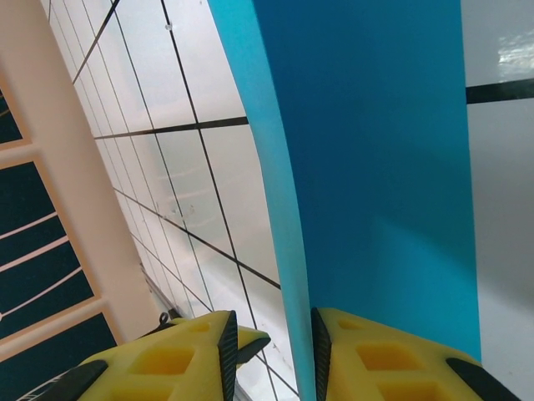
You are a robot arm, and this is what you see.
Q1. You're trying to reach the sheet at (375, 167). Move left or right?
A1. Right.

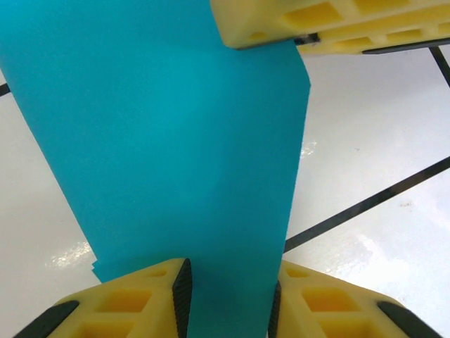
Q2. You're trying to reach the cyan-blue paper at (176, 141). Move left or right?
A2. Left.

